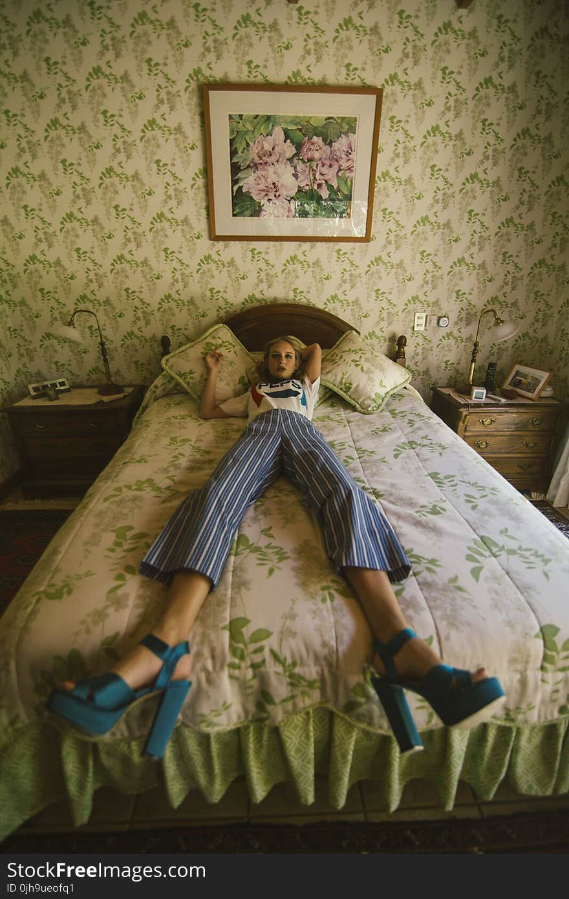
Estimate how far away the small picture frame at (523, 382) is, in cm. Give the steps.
Edges: (507, 377), (545, 388)
Actual size: about 25.0 cm
Size in the image = sqrt((545 - 507)^2 + (388 - 377)^2) = 40 px
Focal length: about 430 px
Depth = focal length * actual size / size in the image = 430 * 25.0 / 40 = 268.8 cm
